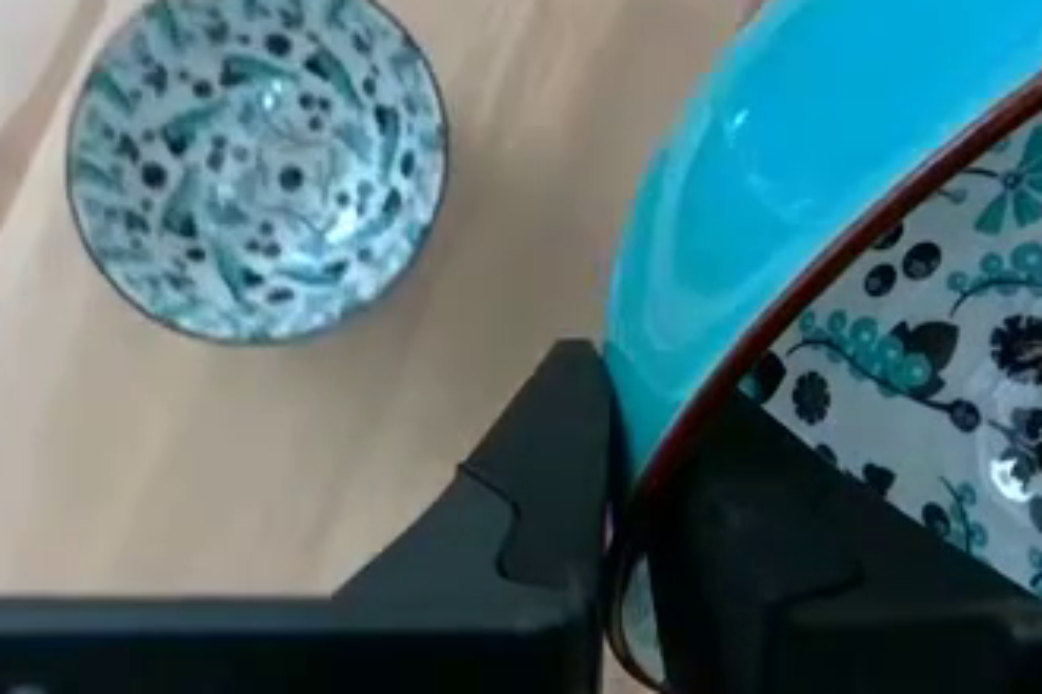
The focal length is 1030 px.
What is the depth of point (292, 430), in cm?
36.4
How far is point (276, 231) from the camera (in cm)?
36.1
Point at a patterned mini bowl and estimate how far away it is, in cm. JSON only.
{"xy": [257, 162], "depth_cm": 36.6}
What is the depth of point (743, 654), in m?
0.066
